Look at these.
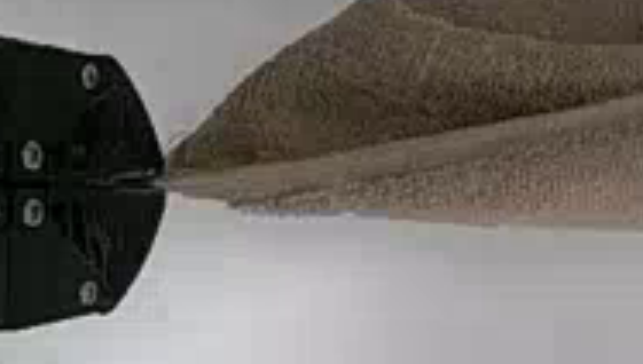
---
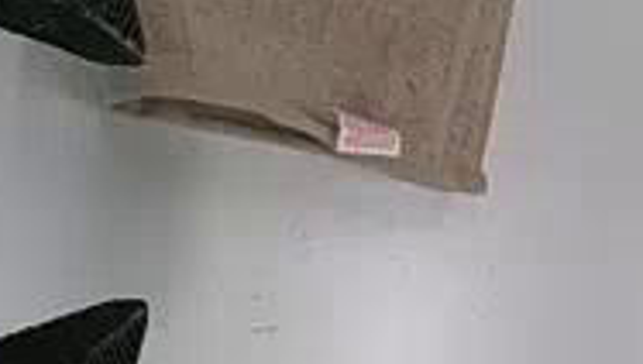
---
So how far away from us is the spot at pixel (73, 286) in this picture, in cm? 25.4
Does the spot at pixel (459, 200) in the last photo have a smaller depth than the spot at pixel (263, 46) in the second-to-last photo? No
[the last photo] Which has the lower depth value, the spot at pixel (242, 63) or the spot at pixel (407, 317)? spot at pixel (242, 63)
